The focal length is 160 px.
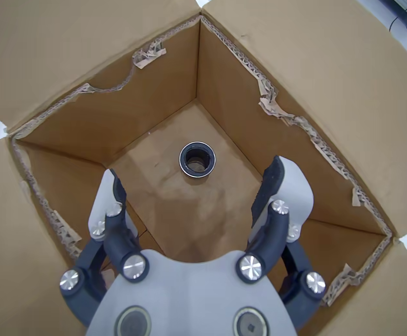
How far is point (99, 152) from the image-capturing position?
0.23m

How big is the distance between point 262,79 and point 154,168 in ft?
0.69

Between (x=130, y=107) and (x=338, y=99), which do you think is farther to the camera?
(x=130, y=107)

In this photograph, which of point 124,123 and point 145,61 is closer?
point 145,61

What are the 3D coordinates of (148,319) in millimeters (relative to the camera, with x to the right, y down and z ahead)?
(-17, 48, 47)

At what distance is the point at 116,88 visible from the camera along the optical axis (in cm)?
15.5

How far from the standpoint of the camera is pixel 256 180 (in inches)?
11.05

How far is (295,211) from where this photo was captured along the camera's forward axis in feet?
0.26

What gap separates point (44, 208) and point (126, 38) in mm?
164

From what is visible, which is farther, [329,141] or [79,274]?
[329,141]

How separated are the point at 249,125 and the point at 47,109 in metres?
0.22

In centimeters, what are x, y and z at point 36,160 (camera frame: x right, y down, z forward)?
(-15.9, -0.6, 13.3)

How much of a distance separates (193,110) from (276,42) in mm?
181

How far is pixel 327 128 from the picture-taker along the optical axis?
0.13 meters

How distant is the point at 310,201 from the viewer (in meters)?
0.08

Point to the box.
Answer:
[94, 103]

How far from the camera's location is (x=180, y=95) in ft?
0.82

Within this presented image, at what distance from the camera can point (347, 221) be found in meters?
0.17
